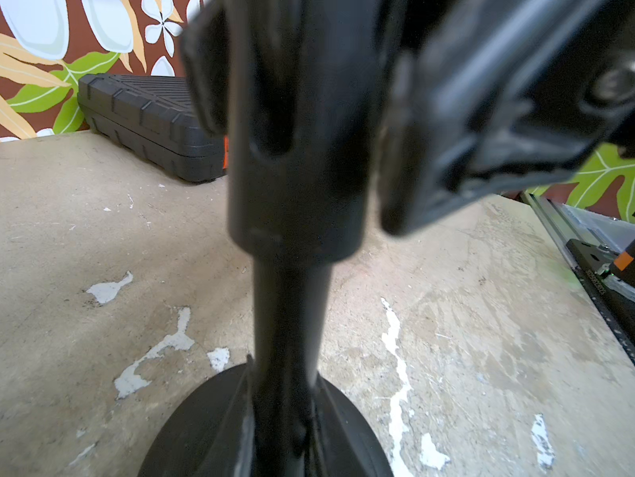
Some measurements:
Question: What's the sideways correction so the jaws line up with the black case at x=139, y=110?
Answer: left 179 millimetres

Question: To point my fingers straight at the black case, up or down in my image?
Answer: up

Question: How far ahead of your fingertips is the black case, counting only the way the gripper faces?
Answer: about 300 millimetres

